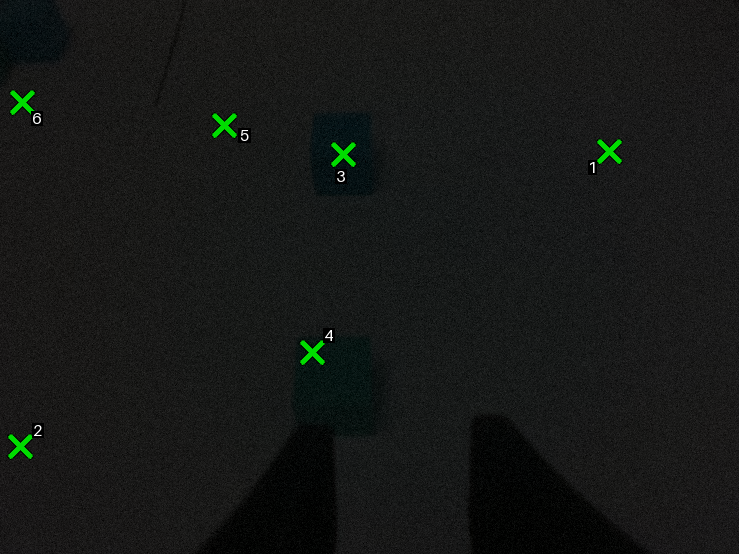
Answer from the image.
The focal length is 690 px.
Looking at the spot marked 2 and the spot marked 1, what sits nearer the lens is the spot marked 2.
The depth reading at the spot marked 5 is 53.6 centimeters.
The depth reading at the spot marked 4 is 36.4 centimeters.
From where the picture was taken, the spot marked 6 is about 55.8 centimeters away.
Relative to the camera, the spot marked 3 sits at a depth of 45.2 centimeters.
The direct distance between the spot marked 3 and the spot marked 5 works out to 13.1 centimeters.
